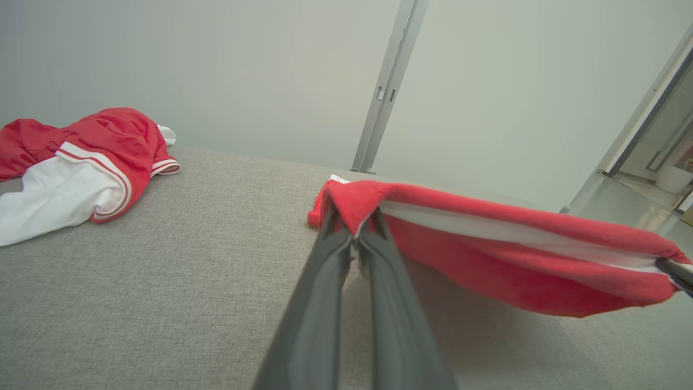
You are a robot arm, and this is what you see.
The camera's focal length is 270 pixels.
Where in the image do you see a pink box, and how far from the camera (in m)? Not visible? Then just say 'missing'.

missing

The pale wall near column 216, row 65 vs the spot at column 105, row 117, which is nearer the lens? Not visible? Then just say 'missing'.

the spot at column 105, row 117

